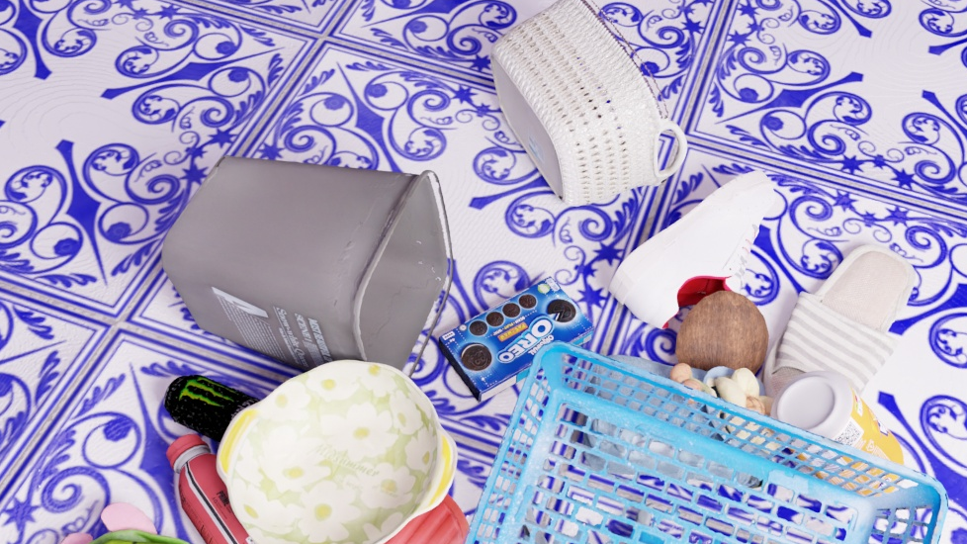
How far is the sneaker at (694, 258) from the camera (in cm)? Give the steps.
Edges: (617, 299), (775, 184)
Actual size across the line of sight ≈ 21.8 cm
Apparent size = √((775 − 617)² + (299 − 184)²) = 195 px
Focal length ≈ 910 px
Distance from the camera = focal length × actual size / apparent size = 910 × 21.8 / 195 = 101.7 cm
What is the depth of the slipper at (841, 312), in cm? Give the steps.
Edges: (846, 256), (776, 398)
Actual size across the line of sight ≈ 17.1 cm
Apparent size = √((846 − 776)² + (398 − 256)²) = 158 px
Distance from the camera = focal length × actual size / apparent size = 910 × 17.1 / 158 = 98.5 cm
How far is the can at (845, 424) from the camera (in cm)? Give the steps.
Edges: (770, 391), (896, 439)
Actual size across the line of sight ≈ 12.6 cm
Apparent size = √((896 − 770)² + (439 − 391)²) = 135 px
Distance from the camera = focal length × actual size / apparent size = 910 × 12.6 / 135 = 84.9 cm
